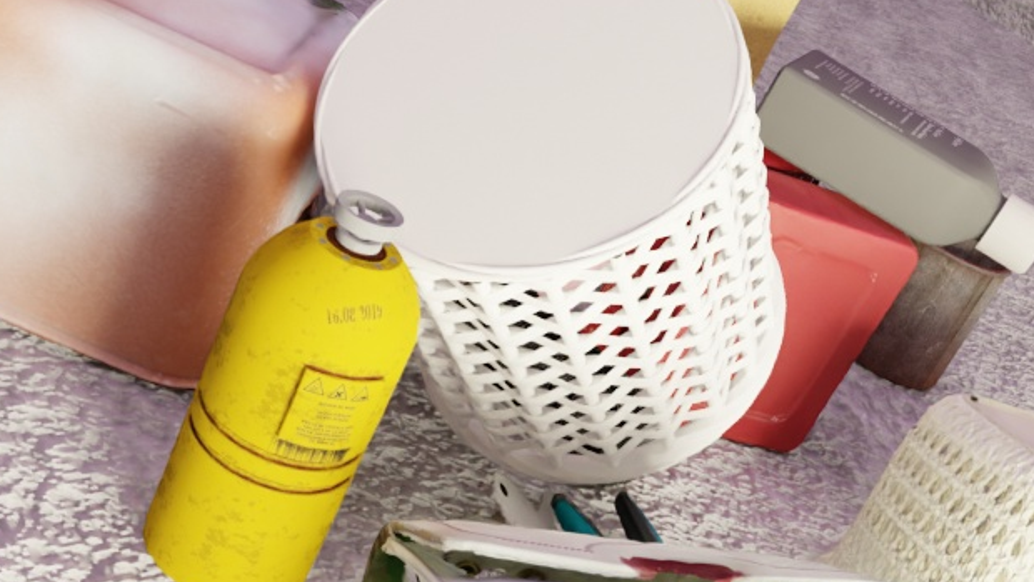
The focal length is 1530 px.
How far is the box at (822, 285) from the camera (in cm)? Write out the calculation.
Edges: (829, 189), (786, 453)
Actual size ≈ 15.5 cm
Apparent size = sqrt((829 - 786)^2 + (453 - 189)^2) = 267 px
Distance = focal length * actual size / apparent size = 1530 * 15.5 / 267 = 88.8 cm
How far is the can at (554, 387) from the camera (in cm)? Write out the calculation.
Edges: (440, 282), (609, 485)
Actual size ≈ 13.9 cm
Apparent size = sqrt((609 - 440)^2 + (485 - 282)^2) = 264 px
Distance = focal length * actual size / apparent size = 1530 * 13.9 / 264 = 80.6 cm
